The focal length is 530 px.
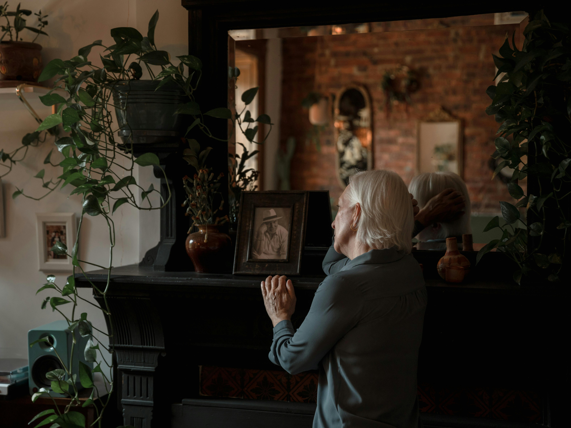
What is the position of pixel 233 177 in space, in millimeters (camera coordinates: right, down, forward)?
(-225, -161, 2290)

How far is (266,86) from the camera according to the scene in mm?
2370

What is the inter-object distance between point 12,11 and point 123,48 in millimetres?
1099

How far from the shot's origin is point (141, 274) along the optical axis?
208 cm

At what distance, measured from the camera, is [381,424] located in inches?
58.3

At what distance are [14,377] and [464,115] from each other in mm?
2298

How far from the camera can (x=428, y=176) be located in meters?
2.18

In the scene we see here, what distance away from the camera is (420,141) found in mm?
2474

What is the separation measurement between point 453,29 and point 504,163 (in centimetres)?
63

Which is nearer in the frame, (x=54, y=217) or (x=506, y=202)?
(x=506, y=202)

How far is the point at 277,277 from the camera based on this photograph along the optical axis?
6.06ft

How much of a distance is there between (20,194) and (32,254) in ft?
1.02

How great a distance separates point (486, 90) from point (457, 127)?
1.34 ft

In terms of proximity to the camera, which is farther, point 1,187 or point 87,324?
point 1,187

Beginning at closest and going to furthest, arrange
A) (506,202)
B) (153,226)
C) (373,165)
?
(506,202), (153,226), (373,165)

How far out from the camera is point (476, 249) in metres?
2.06

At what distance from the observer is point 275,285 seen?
1.81m

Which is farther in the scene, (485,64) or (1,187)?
(1,187)

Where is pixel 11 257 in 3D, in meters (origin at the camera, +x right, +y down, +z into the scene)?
(-1.41, 0.22, 2.69)

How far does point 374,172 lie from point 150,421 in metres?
1.37

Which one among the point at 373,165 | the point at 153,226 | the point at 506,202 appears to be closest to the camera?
the point at 506,202

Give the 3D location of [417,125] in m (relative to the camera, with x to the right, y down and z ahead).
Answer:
(0.65, -0.44, 2.62)

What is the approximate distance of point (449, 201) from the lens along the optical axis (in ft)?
7.02
